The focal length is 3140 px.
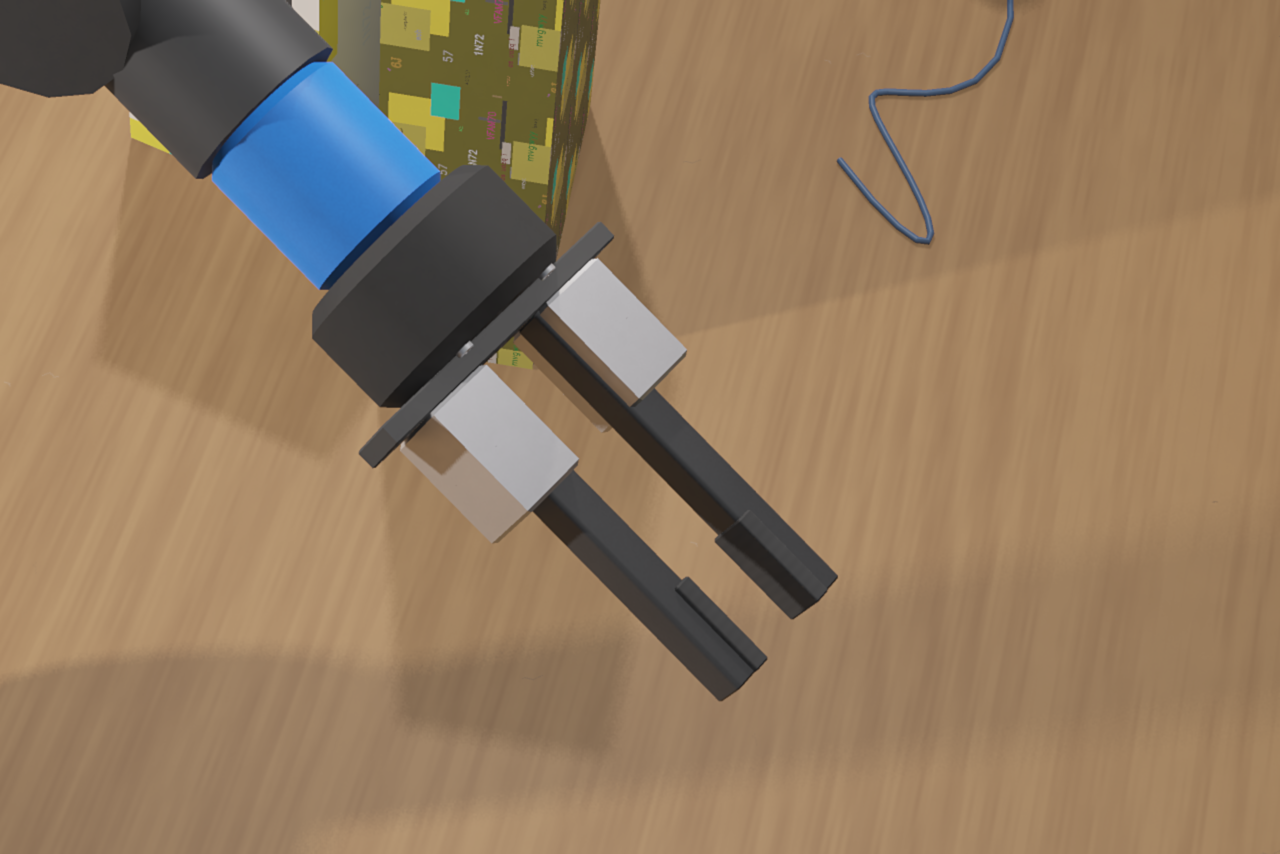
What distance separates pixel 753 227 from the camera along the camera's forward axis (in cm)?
132.0

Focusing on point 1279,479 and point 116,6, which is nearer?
point 116,6

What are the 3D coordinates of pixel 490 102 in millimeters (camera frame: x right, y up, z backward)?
(-55, 119, -1147)

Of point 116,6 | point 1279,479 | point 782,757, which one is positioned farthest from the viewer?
point 1279,479

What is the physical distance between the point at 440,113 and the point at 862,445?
0.22m

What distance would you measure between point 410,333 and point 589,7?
500mm

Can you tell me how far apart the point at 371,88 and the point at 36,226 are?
0.15m

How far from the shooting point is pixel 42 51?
0.79 meters

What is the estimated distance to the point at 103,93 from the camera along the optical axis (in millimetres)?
1338

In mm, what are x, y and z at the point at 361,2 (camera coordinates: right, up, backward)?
(-111, 169, -1250)

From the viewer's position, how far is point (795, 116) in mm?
1363

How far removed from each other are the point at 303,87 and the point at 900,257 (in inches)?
22.44

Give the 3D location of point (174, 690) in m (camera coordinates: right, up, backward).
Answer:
(-0.171, -0.097, -1.150)

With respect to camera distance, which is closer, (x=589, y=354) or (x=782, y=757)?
(x=589, y=354)

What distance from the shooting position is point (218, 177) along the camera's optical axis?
78.8 cm

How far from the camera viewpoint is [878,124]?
4.464 feet

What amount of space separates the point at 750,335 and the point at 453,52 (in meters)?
0.21

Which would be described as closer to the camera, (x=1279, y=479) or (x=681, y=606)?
(x=681, y=606)

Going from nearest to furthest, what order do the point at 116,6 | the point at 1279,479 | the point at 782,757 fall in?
the point at 116,6 < the point at 782,757 < the point at 1279,479

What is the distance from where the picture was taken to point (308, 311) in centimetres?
127.0

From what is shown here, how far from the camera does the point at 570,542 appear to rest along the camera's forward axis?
790 millimetres

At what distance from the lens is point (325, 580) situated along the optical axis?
1.19m

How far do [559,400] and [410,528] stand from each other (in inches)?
3.46
